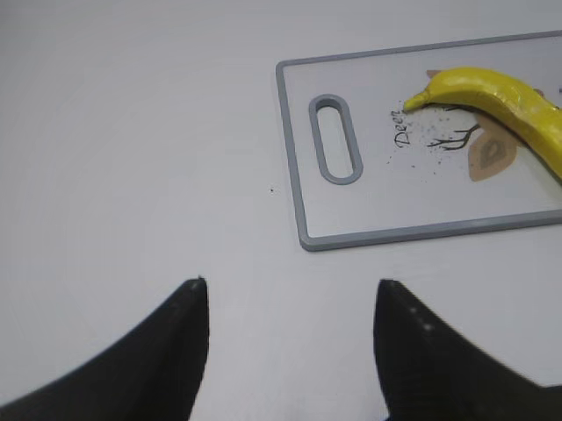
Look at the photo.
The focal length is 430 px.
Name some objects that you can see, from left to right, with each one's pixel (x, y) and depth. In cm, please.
white cutting board: [406, 181]; 38.9 cm
yellow banana: [511, 101]; 39.5 cm

